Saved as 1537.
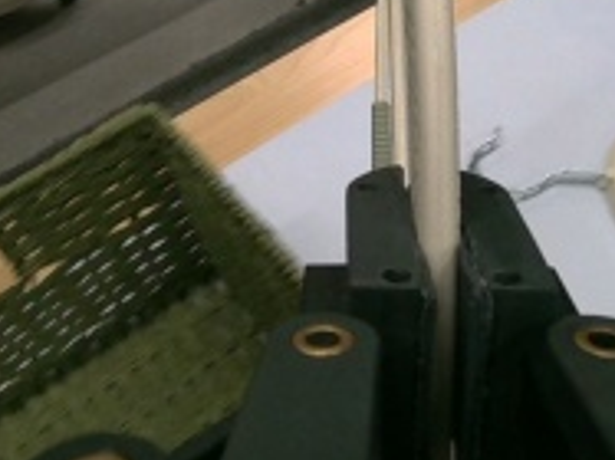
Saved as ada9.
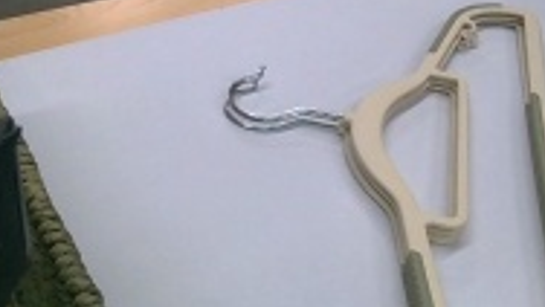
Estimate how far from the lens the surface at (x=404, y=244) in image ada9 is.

32.4 cm

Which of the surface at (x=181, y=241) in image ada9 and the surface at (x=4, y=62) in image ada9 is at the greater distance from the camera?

the surface at (x=4, y=62) in image ada9

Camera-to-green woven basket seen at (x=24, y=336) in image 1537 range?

36.5 cm

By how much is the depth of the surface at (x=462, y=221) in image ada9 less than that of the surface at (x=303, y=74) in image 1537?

22.3 cm

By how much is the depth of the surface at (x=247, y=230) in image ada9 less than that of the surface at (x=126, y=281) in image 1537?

5.3 cm

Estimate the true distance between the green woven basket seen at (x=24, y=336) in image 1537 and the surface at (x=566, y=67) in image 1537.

38.2 cm

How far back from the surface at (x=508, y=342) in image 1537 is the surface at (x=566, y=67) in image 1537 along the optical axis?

40.7 cm

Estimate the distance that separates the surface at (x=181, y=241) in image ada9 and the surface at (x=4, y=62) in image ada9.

21.0 cm

